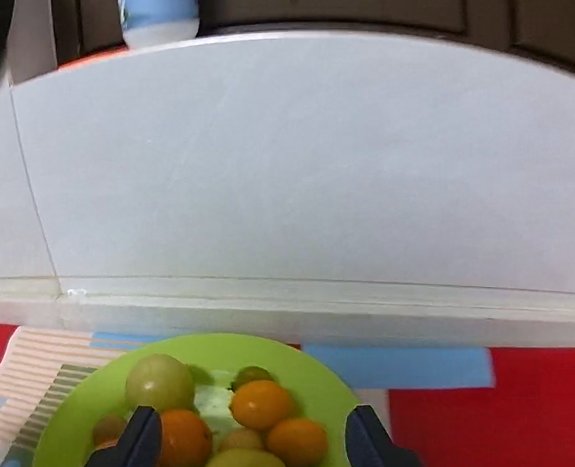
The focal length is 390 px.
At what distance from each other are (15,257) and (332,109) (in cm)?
31.9

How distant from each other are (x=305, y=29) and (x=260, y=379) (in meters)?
0.270

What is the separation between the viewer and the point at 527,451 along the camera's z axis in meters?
0.199

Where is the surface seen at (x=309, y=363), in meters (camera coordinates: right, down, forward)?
(0.017, 0.094, 0.270)

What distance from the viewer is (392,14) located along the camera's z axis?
0.274 meters

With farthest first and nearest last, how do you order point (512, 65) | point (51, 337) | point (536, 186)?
point (51, 337)
point (536, 186)
point (512, 65)

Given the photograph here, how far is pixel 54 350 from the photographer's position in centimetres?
29.7

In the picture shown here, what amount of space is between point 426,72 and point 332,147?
0.276 feet

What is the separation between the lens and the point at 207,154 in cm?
26.6

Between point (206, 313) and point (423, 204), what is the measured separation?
0.189 meters

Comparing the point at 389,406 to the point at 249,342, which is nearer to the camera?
the point at 389,406

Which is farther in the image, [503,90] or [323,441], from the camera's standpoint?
[503,90]

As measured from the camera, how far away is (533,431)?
0.214m

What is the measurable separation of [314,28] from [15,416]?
1.299 feet

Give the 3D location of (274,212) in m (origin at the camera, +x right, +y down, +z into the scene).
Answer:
(-0.010, -0.015, 0.281)

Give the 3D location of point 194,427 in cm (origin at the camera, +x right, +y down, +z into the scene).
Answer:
(-5.2, 10.8, 19.3)

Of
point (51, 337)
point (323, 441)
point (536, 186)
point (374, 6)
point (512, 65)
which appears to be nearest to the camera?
point (323, 441)

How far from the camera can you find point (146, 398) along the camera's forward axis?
8.53 inches

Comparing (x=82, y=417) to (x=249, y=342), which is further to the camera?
(x=249, y=342)

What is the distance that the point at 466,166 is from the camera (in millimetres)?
254

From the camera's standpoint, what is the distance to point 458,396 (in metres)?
0.251

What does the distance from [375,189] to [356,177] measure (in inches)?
0.64

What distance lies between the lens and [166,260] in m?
0.303
